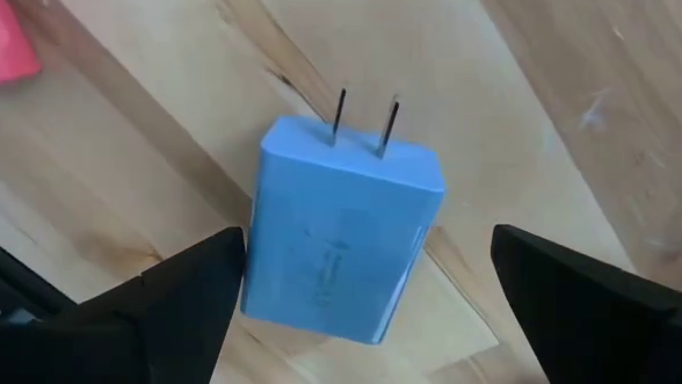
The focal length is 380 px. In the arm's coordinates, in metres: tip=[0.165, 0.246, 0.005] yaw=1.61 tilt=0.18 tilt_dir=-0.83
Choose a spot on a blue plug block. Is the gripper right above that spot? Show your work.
Blue plug block: at (339, 245)
Where the gripper would land: (376, 238)
Gap right in the picture ≈ -0.009 m
Gap up in the picture ≈ 0.007 m
Picture right, in the arm's axes = (cos(yaw), sin(yaw)) = (cos(1.61), sin(1.61)) = (-0.039, 0.999)
Picture up, in the arm's axes = (-sin(yaw), cos(yaw)) = (-0.999, -0.039)
Move = gap right × picture right + gap up × picture up = -0.009 × (-0.039, 0.999) + 0.007 × (-0.999, -0.039) = (-0.007, -0.009) m
Goal = tip + move = (0.165, 0.246) + (-0.007, -0.009) = (0.158, 0.237) m
Distance to move = √((-0.007)² + (-0.009)²) = 0.011 m
Lined up (within 0.02 m)? 0.011 < 0.02, so yes
